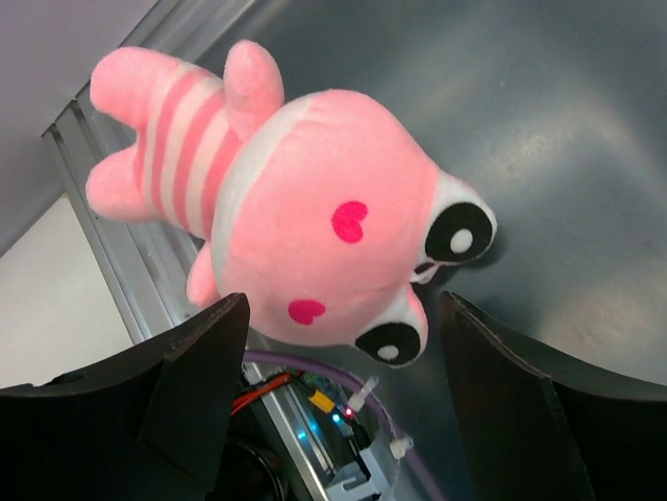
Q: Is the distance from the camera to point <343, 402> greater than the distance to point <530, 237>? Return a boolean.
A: true
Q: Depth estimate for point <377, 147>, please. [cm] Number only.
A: 14.5
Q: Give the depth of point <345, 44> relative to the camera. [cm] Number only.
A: 23.9
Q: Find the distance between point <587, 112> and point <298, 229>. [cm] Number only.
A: 15.2
